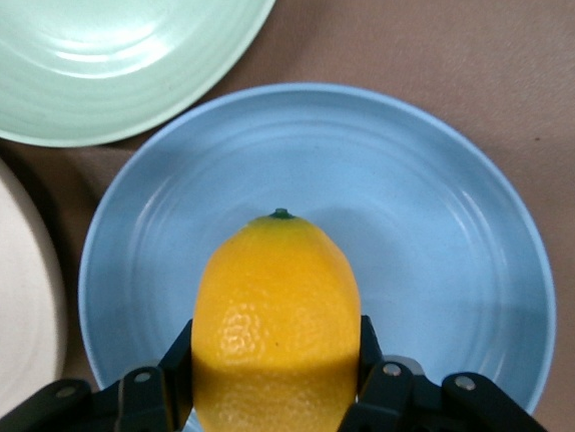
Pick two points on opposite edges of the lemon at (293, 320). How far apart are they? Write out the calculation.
Physical size ≈ 5.4 cm
Edges: (193, 320), (359, 320)
Size in pixels = 359 - 193 = 166 px
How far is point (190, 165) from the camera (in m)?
0.159
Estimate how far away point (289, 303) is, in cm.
11.7
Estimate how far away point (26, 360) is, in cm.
19.2
